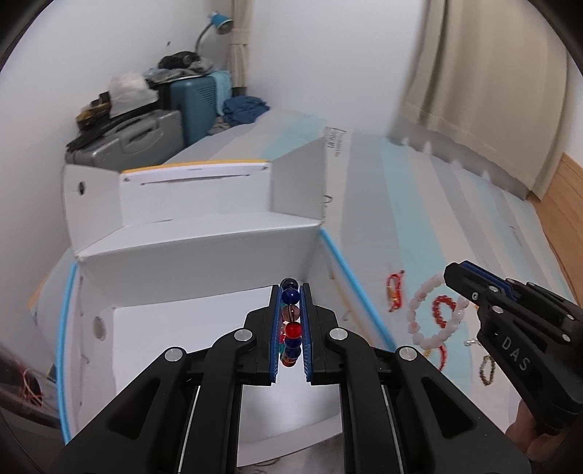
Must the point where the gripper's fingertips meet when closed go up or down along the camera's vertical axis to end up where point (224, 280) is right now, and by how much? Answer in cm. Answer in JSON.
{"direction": "down", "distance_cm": 2.4}

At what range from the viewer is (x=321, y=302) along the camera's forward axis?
0.319 m

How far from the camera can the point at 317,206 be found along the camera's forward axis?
304mm

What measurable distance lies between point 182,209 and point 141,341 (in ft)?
0.921

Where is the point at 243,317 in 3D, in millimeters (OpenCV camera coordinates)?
(-67, 113, 304)

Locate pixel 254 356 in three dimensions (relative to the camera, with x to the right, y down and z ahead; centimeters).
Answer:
(-1.2, 4.0, 6.9)

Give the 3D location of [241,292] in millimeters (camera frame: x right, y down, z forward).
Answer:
(-76, 82, 335)

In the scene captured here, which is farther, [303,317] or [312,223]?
[312,223]

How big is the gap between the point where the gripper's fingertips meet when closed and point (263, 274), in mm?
199

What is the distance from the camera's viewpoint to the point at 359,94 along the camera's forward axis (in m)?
0.939

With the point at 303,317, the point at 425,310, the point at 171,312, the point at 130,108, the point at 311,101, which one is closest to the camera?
the point at 303,317

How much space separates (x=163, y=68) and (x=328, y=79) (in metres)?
0.803

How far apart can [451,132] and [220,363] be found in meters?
1.270

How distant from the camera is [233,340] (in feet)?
0.237

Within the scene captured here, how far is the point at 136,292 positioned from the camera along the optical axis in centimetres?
25.8

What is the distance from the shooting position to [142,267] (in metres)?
0.234

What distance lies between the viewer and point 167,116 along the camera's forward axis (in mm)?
642

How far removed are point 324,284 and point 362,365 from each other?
0.804ft

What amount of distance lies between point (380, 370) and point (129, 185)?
0.504 metres

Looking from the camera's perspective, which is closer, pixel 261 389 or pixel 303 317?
pixel 303 317

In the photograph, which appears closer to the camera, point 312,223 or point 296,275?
point 312,223

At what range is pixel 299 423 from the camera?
8.12 inches

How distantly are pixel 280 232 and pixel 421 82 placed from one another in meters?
1.018

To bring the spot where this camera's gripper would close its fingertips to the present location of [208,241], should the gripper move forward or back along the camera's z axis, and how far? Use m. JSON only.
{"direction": "forward", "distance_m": 0.120}

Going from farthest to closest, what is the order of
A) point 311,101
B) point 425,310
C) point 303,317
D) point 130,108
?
point 311,101 → point 130,108 → point 425,310 → point 303,317

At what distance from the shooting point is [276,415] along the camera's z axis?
0.211 meters

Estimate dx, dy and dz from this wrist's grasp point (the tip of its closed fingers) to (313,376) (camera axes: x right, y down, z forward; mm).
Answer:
(8, 10, -68)
